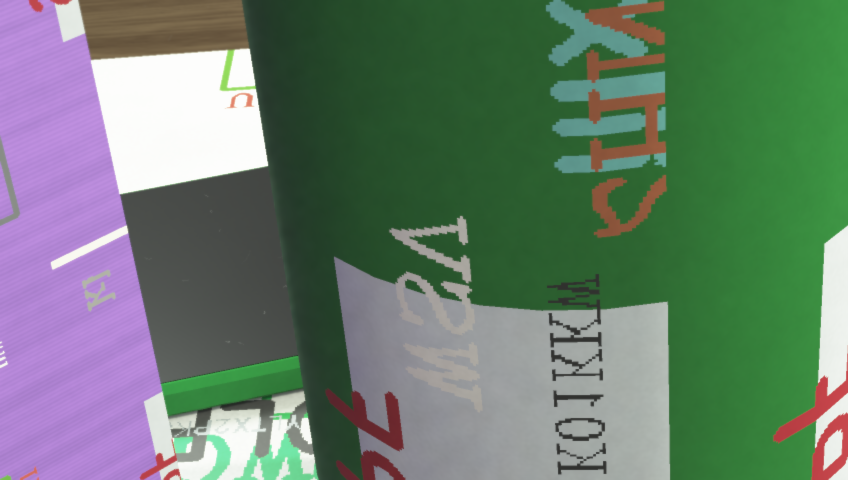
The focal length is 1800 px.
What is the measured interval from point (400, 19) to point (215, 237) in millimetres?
201

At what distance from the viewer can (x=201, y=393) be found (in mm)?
357

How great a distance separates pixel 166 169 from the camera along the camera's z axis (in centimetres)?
43.9

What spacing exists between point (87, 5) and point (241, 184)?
65.52 inches

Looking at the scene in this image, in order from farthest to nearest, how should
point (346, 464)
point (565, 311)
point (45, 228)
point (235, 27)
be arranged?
point (235, 27) → point (346, 464) → point (565, 311) → point (45, 228)

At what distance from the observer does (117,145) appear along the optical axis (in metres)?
0.45

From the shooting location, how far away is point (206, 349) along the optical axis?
1.195 feet

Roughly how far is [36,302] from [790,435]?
0.10 metres

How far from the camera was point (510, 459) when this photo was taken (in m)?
0.23

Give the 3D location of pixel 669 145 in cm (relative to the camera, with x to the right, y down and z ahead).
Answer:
(2.8, -1.1, 20.7)

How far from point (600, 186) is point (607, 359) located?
0.03m

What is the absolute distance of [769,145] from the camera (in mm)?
212

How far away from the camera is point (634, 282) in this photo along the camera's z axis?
0.711ft

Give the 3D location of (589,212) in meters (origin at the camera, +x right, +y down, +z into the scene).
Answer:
(0.019, -0.003, 0.211)

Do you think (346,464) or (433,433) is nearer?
(433,433)

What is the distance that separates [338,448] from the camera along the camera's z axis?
25.8cm

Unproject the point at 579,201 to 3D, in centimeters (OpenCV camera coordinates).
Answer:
(1.8, -0.4, 21.0)

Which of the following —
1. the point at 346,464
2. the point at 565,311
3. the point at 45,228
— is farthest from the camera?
the point at 346,464

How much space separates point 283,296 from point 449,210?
0.544ft

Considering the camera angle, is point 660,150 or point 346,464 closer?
point 660,150

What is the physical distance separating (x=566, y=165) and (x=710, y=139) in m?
0.02

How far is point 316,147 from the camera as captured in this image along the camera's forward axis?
0.22 metres

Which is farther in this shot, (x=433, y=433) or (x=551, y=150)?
(x=433, y=433)
